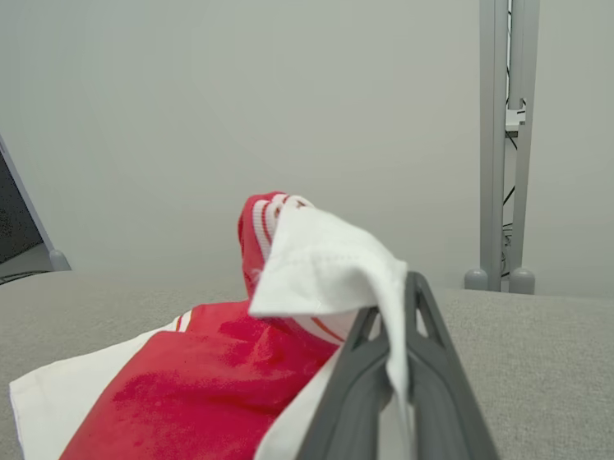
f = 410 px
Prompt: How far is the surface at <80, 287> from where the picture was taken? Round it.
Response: 55 centimetres

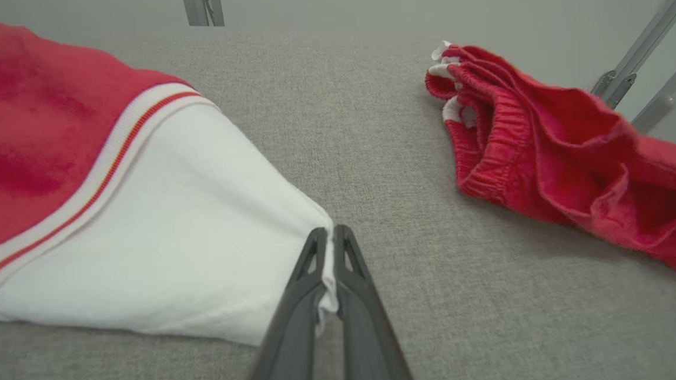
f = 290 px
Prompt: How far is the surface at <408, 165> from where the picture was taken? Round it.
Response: 18 centimetres

